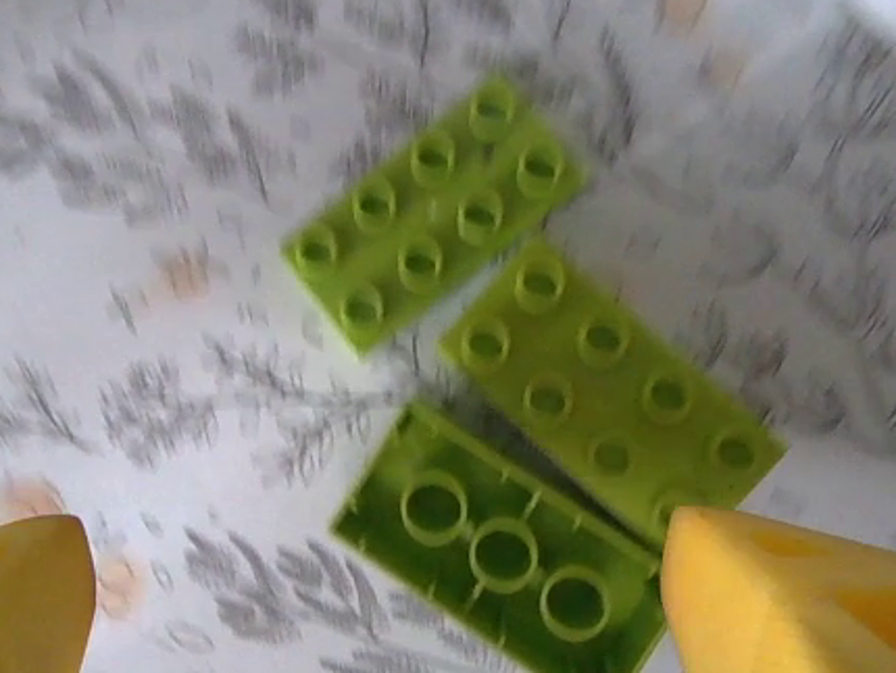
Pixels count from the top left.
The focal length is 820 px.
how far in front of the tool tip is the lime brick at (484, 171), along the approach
9.5 cm

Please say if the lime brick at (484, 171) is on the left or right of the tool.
right

